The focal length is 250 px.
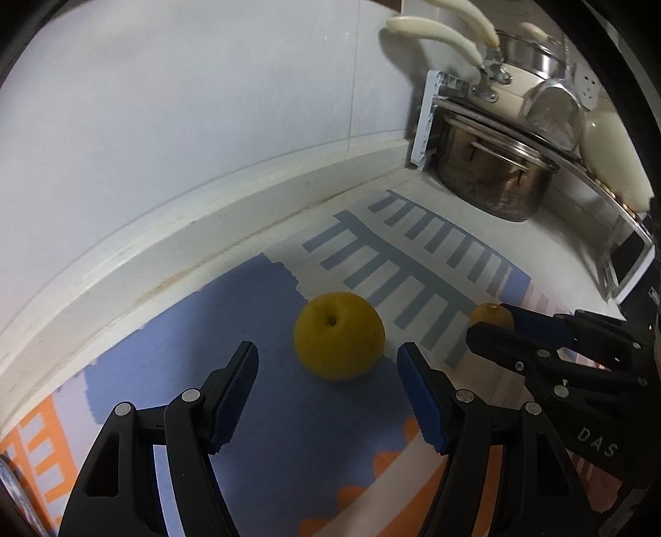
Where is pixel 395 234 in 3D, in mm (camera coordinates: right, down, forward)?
(66, -44, 237)

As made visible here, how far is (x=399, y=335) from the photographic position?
0.167m

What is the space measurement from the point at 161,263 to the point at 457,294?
9.55 inches

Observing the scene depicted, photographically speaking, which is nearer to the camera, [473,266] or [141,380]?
[141,380]

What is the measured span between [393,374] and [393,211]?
178 millimetres

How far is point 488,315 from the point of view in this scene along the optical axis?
12.3cm

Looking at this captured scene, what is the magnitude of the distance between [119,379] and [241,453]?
104 mm

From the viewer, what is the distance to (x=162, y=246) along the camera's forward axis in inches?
6.50

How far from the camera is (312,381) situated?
0.471 ft

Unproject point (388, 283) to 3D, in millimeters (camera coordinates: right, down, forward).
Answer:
(49, 2, 197)

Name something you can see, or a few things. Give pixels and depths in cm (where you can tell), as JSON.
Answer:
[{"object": "patterned mat", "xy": [256, 314], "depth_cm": 17.1}, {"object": "white plastic rack", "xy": [425, 120], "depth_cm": 28.3}, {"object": "tiled wall", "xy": [185, 103], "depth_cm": 12.4}, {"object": "steel pot", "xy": [493, 173], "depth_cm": 25.0}, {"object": "white table", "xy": [549, 264]}, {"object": "yellow fruit", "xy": [339, 334], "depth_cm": 11.7}]

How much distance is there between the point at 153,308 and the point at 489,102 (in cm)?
43.6

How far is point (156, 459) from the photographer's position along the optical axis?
0.097 meters

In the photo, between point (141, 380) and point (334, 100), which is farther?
point (334, 100)

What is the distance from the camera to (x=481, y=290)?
19.6 cm

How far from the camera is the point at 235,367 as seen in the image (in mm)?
90

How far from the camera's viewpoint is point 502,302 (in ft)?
0.617

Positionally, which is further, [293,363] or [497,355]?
[293,363]
